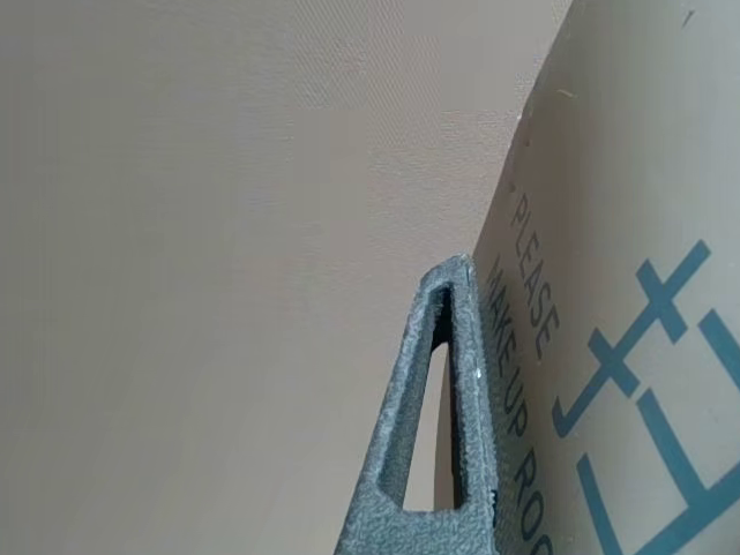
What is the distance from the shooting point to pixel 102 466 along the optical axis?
381mm

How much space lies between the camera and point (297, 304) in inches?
14.41

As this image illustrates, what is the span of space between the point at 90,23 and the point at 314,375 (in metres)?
0.207

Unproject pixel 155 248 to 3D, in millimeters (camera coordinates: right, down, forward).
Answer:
(-87, -11, 317)

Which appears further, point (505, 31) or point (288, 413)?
point (288, 413)

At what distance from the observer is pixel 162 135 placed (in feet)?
0.944

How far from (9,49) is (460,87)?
169 millimetres

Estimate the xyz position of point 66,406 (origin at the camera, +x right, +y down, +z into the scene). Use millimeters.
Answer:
(-135, 58, 348)

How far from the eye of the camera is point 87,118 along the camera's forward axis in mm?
274

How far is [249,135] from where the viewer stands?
301 mm

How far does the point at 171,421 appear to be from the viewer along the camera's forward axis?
0.381 meters

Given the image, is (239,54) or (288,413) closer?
(239,54)

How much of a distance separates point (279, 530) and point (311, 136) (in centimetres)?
27.3

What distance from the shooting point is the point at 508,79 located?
0.332 meters

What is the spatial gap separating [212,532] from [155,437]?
97mm

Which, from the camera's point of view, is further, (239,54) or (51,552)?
(51,552)

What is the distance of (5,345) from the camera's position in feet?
1.039

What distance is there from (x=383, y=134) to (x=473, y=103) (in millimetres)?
44

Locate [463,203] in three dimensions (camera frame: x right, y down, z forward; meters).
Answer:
(0.046, -0.036, 0.367)

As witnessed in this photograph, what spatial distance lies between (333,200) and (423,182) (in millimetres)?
44

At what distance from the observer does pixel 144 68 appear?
0.271m
